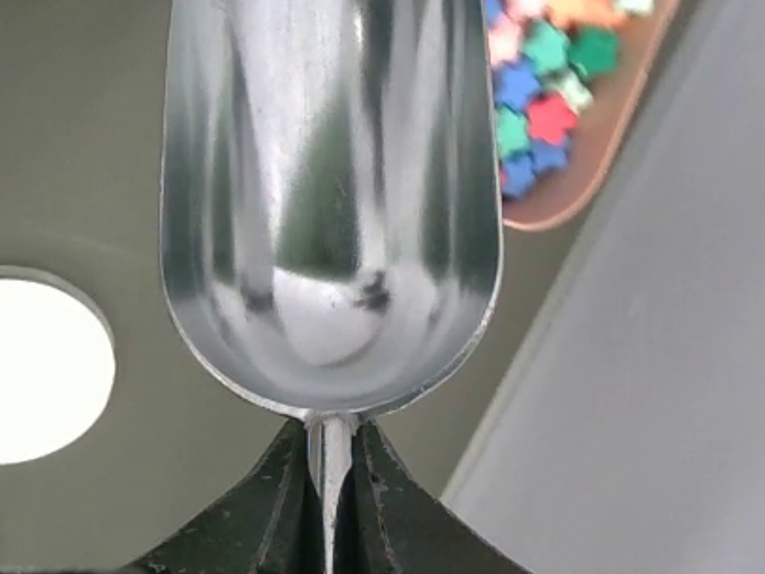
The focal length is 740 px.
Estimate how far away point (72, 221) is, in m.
0.297
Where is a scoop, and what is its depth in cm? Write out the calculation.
Pixel: (333, 211)
Edge pixels: (179, 329), (487, 316)
Size in pixels = sqrt((487 - 179)^2 + (329 - 316)^2) = 308 px
True size ≈ 4.1 cm
Depth = focal length * true size / size in pixels = 740 * 4.1 / 308 = 9.9 cm
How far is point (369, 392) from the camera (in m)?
0.098
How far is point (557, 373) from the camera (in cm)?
44.1
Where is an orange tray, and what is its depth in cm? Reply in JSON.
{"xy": [574, 192], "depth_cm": 34.4}
